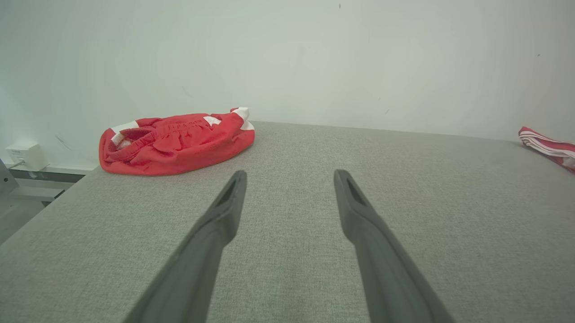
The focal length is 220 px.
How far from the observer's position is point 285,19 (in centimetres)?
53.2

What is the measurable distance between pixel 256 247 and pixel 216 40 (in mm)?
561

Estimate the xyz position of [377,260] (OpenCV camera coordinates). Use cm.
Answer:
(2.8, 2.8, 6.8)

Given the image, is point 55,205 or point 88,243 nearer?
point 88,243

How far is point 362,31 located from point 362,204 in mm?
603

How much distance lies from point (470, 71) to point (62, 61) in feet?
3.784

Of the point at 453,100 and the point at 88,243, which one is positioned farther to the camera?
the point at 453,100

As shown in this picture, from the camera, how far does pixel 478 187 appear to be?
12.01 inches

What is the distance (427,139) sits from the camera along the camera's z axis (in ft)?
1.471

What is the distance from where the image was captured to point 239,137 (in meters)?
0.334

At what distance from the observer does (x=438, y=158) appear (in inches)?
14.63

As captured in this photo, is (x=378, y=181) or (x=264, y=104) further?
(x=264, y=104)

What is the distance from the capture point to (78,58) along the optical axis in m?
0.583

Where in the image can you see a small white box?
(17, 154)

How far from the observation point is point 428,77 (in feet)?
1.933

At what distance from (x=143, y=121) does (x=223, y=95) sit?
274mm

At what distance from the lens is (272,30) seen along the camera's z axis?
0.544 metres

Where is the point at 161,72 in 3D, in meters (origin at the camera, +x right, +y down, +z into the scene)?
(-0.359, -0.277, 0.597)
